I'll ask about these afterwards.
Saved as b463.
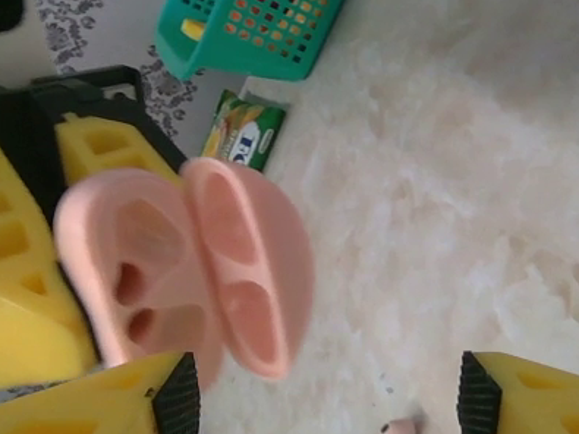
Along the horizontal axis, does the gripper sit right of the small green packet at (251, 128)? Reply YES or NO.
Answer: YES
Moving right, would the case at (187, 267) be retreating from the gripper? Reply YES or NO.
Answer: NO
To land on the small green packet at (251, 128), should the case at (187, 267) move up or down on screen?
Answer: up
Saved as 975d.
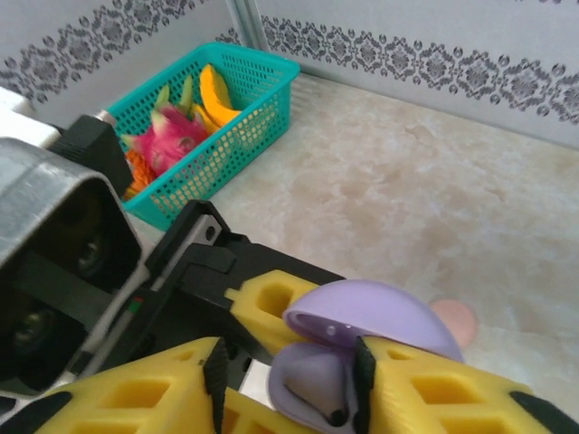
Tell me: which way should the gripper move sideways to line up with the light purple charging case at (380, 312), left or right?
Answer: right
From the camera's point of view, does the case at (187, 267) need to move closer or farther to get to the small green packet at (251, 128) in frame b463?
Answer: farther
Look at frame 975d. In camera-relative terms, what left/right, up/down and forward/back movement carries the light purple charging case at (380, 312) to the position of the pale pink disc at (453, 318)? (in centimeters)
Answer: 13.6 centimetres to the right / 7.3 centimetres down / 25.7 centimetres forward
